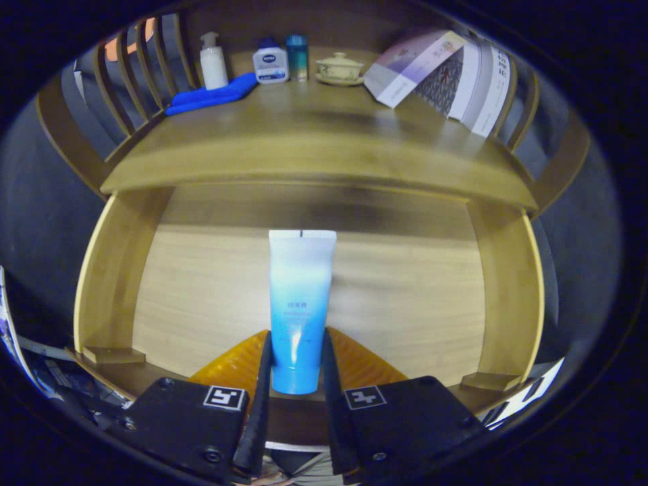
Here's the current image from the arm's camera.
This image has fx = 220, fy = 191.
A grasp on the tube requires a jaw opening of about 3 centimeters.
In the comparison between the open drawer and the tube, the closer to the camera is the tube.
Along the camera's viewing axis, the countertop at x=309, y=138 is 18 centimeters out.
